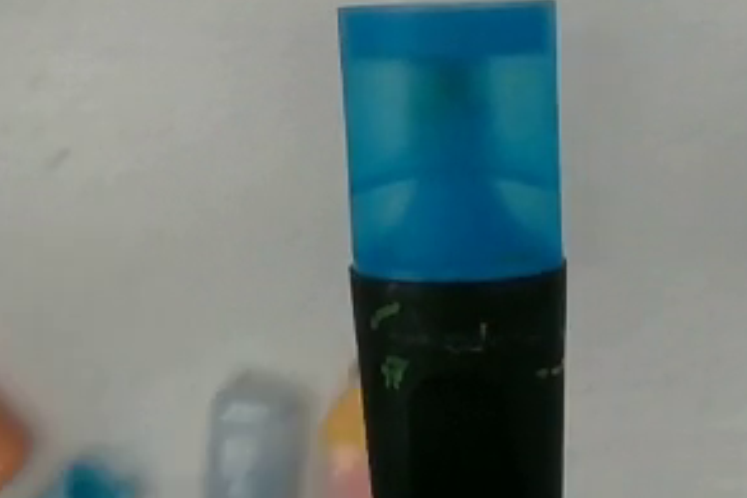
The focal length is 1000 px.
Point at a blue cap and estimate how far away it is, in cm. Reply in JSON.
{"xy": [445, 82], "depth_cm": 11.3}
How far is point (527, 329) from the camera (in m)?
0.125
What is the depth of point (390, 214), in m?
0.118
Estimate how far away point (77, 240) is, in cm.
26.0
